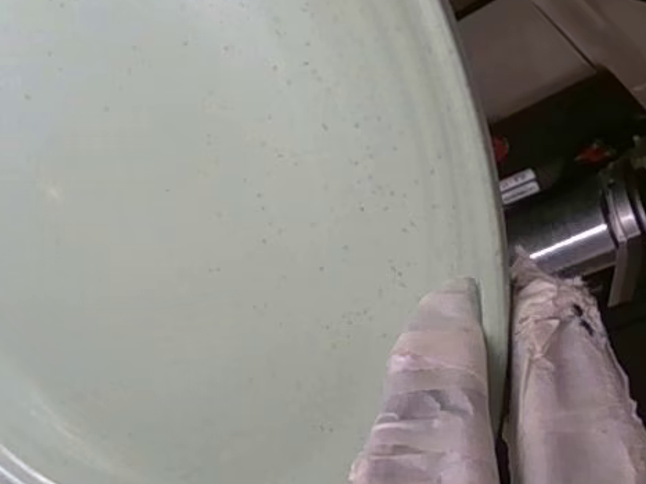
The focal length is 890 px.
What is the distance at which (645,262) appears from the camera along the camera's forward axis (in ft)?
2.618

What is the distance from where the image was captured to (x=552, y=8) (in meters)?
0.778

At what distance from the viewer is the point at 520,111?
2.648 ft

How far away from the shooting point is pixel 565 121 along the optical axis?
79.6 cm

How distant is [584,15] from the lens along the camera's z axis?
2.526 feet

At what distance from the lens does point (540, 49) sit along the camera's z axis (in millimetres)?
790

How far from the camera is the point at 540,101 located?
0.799 metres
